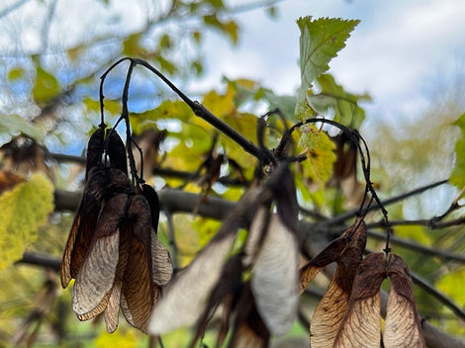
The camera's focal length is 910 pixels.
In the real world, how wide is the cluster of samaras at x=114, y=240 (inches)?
Roughly 0.8 inches
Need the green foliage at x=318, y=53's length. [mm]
Roughly 28 millimetres
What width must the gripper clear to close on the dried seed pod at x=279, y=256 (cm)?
Roughly 0.8 centimetres
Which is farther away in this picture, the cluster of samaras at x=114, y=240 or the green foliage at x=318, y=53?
The green foliage
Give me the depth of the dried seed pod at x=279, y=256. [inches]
Roughly 6.7 inches
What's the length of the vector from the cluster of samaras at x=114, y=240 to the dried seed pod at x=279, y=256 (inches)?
Roughly 2.1 inches
